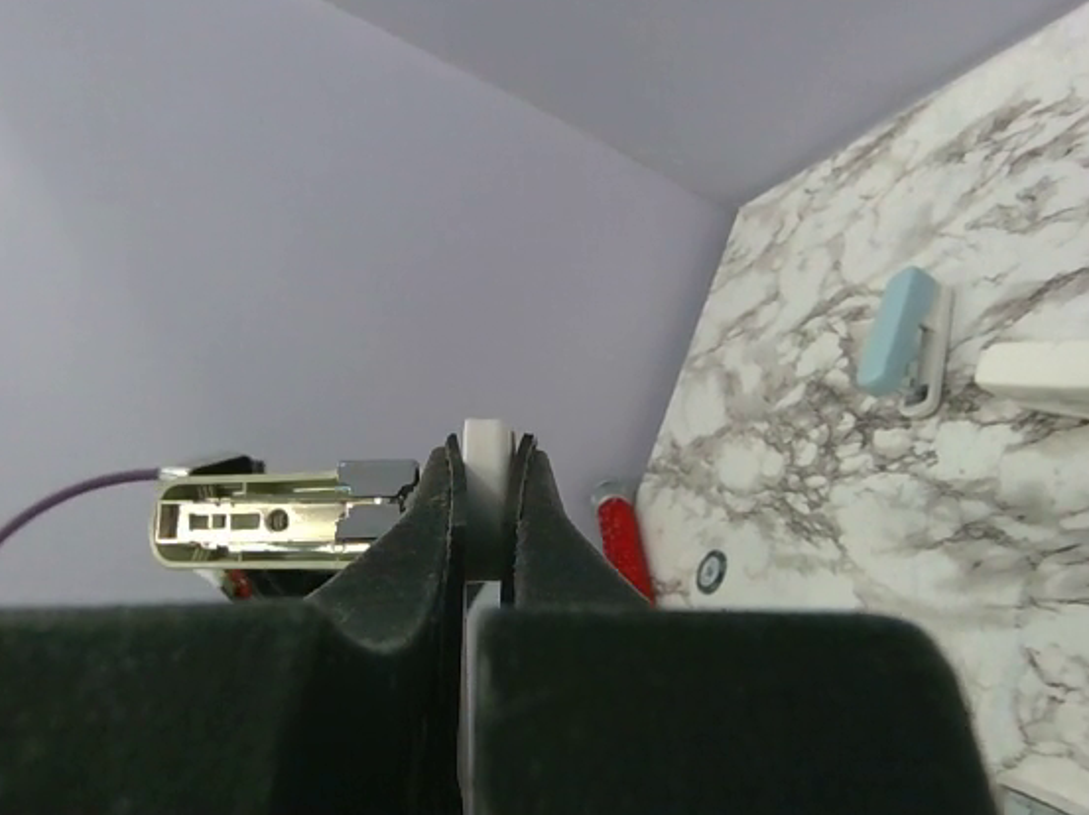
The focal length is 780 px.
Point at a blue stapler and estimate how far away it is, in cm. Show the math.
Pixel: (906, 349)
Edges: (870, 335), (945, 348)
Size in pixels = sqrt((945 - 870)^2 + (348 - 335)^2) = 76 px
Physical size: about 5.3 cm
Distance from the camera = focal length * physical size / size in pixels = 780 * 5.3 / 76 = 54.4 cm
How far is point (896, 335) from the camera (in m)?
0.51
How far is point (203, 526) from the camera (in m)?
0.23
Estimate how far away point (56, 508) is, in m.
0.74
